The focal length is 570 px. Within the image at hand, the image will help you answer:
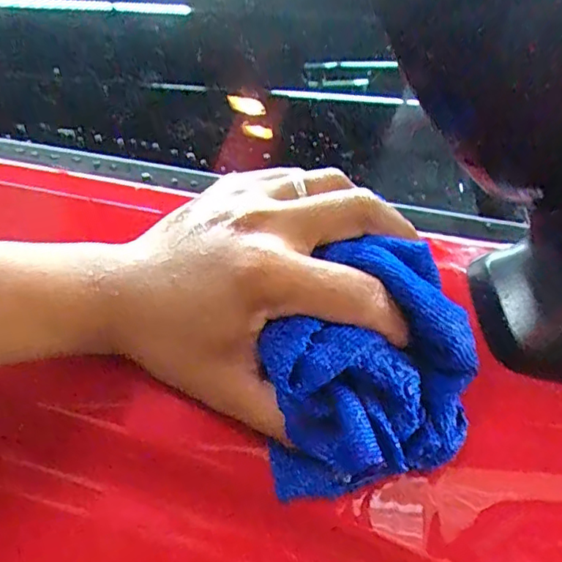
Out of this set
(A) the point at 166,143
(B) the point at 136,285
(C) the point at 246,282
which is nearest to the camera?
(C) the point at 246,282

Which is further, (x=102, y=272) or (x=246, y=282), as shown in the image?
(x=102, y=272)

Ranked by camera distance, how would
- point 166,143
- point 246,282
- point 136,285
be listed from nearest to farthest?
point 246,282 < point 136,285 < point 166,143

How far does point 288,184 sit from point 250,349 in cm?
8.1

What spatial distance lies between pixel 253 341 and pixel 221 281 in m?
0.029

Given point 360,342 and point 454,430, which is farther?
point 454,430

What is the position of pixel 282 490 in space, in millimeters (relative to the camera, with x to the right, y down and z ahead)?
(1, 100, 270)

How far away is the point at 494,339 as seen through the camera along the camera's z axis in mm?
295

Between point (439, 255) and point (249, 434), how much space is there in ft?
0.479

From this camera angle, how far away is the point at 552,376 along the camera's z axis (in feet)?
0.929

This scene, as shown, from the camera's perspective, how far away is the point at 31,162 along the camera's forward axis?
0.409 meters

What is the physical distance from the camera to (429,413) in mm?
262

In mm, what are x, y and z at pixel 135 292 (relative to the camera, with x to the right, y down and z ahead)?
(-67, 5, 261)

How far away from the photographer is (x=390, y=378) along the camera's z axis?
245 millimetres

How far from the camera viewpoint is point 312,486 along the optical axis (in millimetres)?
265

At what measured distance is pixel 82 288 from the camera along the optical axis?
0.259 m

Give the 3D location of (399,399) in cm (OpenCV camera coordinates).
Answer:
(5.2, 5.2, 24.7)

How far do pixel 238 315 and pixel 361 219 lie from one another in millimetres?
70

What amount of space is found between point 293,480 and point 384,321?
88 millimetres

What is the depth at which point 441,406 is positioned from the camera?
26.4 cm

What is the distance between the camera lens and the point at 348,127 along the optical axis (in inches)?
15.15

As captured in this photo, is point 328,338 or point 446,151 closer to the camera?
point 328,338

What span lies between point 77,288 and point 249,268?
0.083 meters
